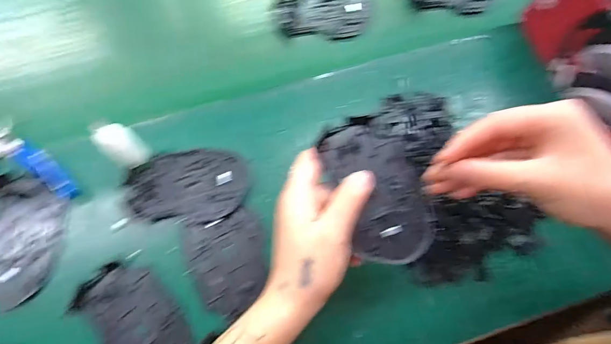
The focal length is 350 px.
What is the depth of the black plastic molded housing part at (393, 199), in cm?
26.9
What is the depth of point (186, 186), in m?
0.33
